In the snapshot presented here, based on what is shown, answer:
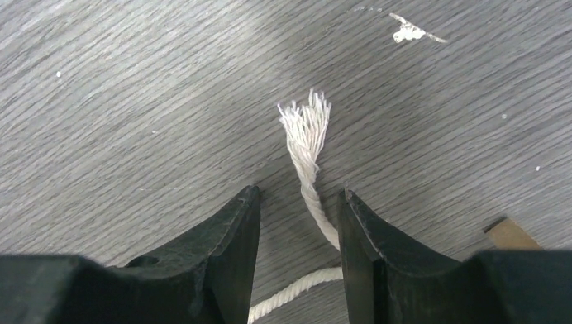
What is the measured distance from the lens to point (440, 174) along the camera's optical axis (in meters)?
0.148

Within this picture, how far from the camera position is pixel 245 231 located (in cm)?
11.1

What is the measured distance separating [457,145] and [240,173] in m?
0.090

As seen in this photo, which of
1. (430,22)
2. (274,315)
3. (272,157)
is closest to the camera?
(430,22)

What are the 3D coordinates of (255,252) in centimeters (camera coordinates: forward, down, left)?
(13.5, 3.4, 1.1)

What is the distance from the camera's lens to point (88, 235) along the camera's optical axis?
0.161 meters

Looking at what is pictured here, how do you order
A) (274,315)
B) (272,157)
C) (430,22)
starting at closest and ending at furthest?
(430,22), (272,157), (274,315)

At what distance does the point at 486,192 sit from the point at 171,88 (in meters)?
0.138

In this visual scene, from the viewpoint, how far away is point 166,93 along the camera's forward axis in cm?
13.7

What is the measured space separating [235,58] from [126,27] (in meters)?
0.039

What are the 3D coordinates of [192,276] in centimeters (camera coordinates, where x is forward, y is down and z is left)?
(6.2, 1.9, 1.6)

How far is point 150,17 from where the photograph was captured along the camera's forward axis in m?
0.127

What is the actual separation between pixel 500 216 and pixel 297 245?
92mm

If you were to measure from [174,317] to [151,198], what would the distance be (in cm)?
10.5

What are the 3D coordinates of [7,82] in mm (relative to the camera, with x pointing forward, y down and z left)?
(136, -30, 103)

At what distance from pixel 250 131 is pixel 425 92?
0.070m

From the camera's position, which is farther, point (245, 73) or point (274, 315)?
point (274, 315)

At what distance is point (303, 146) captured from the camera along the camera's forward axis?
5.50 inches

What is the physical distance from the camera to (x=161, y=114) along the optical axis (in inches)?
5.51

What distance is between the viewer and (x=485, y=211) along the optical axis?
154 mm

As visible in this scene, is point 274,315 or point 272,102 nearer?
point 272,102

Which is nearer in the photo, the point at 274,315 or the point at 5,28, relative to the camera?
the point at 5,28

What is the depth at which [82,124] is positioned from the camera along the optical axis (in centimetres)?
14.2
